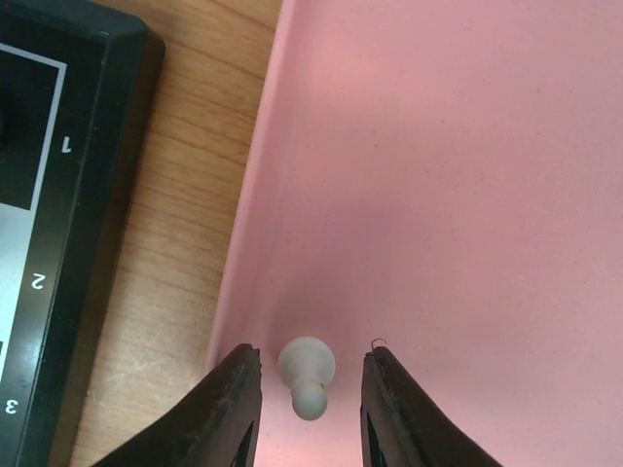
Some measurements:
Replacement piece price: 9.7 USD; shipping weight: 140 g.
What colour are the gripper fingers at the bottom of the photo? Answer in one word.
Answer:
Black
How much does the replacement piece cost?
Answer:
9.7 USD
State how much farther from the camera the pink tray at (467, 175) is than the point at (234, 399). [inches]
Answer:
1.6 inches.
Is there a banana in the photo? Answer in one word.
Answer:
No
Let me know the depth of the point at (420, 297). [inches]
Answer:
4.2 inches.
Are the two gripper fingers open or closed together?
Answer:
Open, with a gap between
